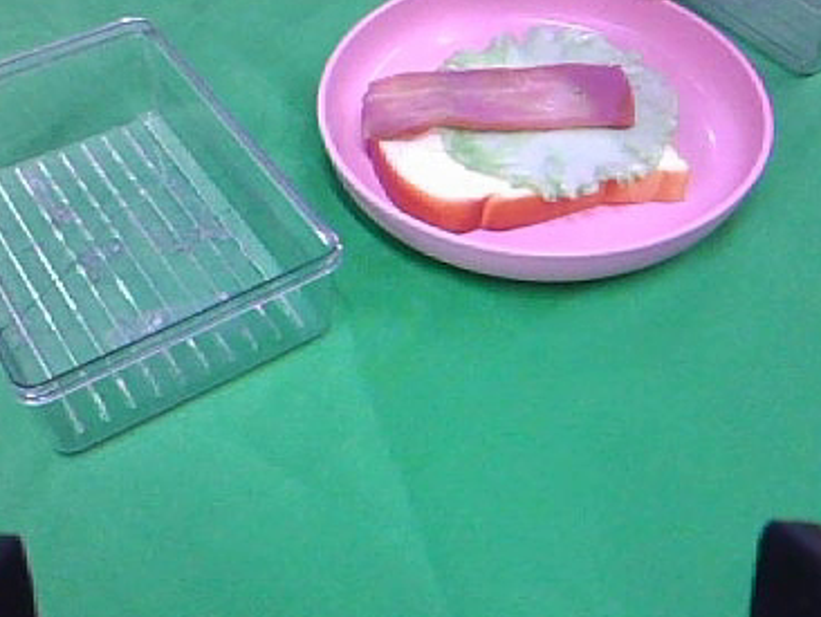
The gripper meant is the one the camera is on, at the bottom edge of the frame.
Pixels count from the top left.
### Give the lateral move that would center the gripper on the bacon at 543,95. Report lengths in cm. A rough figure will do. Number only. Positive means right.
8

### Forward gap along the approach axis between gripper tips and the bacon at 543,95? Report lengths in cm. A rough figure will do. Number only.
42

